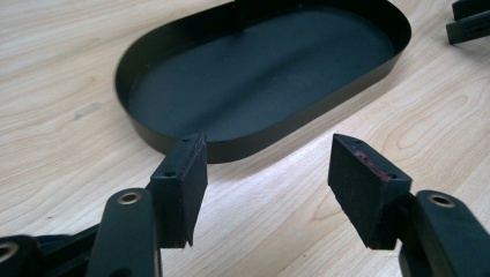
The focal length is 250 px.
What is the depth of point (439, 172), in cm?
19.0
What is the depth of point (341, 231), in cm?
16.2
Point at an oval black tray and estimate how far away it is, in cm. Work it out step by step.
Position in the image: (231, 75)
Endpoints: (131, 116), (406, 20)
Span in the image = √((406 − 131)² + (116 − 20)²) = 291 px
True span ≈ 29.0 cm
Depth = focal length × true span / span in the image = 250 × 29.0 / 291 = 24.9 cm
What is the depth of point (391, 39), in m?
0.28
